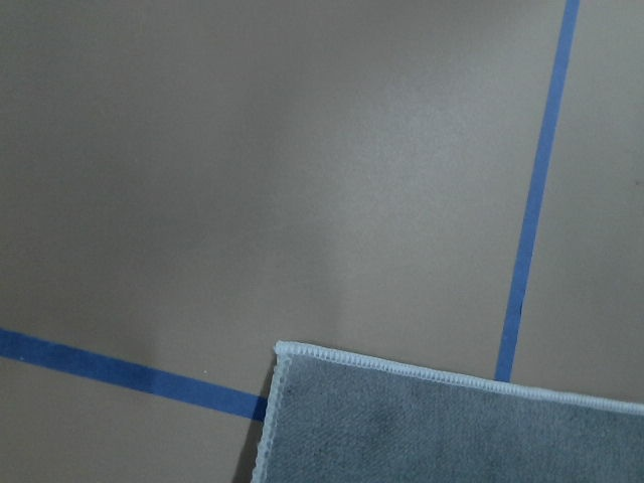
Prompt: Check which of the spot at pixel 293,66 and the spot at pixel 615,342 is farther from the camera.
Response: spot at pixel 615,342

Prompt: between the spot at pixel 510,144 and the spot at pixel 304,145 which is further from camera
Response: spot at pixel 510,144

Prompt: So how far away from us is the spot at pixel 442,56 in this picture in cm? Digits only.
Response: 26.2

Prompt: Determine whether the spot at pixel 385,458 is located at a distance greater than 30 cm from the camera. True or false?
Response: False.

